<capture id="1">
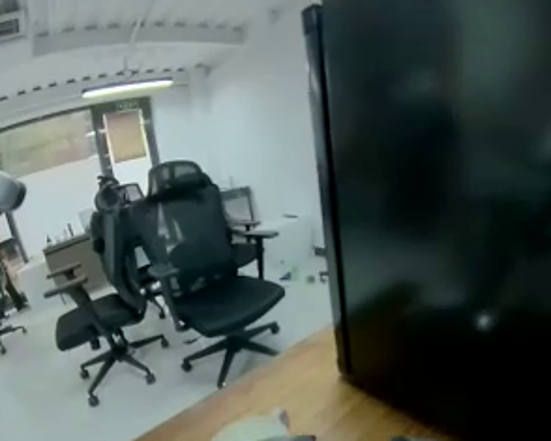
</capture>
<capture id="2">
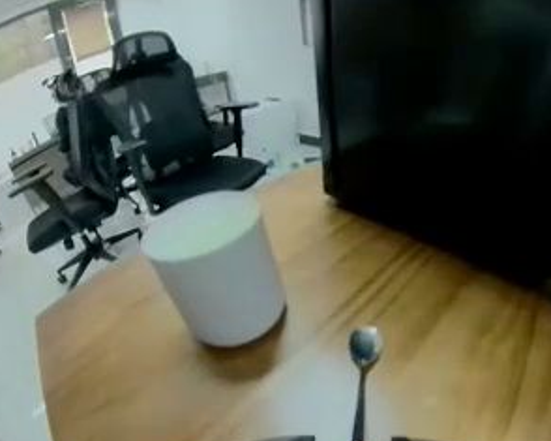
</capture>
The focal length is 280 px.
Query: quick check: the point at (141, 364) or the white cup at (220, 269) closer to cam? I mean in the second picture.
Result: The white cup at (220, 269).
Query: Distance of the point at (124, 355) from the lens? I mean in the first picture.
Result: 1.64 m.
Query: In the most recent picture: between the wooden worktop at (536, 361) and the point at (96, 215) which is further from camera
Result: The point at (96, 215).
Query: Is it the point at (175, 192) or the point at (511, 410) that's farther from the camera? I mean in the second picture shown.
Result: The point at (175, 192).
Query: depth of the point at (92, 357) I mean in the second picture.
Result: 0.23 m.
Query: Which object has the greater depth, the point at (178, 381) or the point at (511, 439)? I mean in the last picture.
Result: The point at (178, 381).
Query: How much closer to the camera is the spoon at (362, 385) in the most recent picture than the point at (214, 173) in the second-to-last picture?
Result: 5.09 m.
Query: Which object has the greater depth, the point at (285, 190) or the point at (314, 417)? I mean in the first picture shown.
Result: The point at (285, 190).
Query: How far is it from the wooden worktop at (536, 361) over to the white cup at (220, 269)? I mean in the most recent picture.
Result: 0.23 m.
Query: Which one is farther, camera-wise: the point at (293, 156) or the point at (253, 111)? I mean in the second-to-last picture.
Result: The point at (253, 111).
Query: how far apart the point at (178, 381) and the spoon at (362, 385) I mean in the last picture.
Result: 0.14 m.
